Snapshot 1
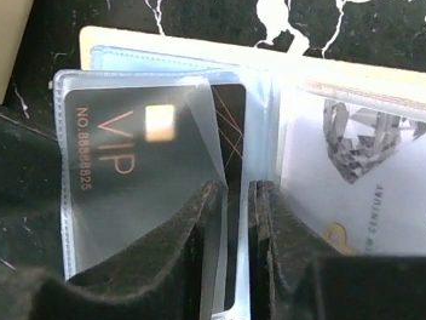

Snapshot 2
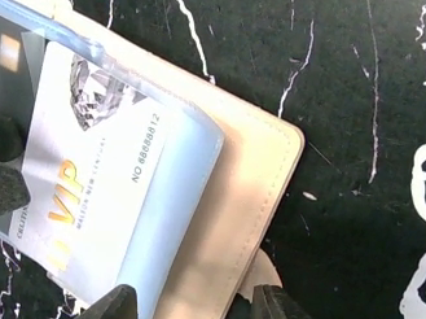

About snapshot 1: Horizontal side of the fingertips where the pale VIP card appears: right
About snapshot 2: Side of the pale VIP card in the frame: left.
